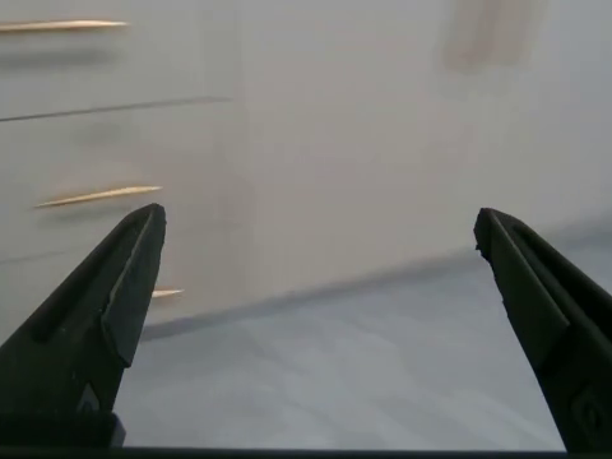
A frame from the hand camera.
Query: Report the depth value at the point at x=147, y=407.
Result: Around 817mm.
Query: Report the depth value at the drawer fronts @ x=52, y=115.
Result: Around 519mm.
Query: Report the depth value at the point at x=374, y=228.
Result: Around 872mm.
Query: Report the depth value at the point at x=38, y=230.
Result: Around 609mm.
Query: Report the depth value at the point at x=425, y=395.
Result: Around 845mm.
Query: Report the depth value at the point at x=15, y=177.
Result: Around 550mm.
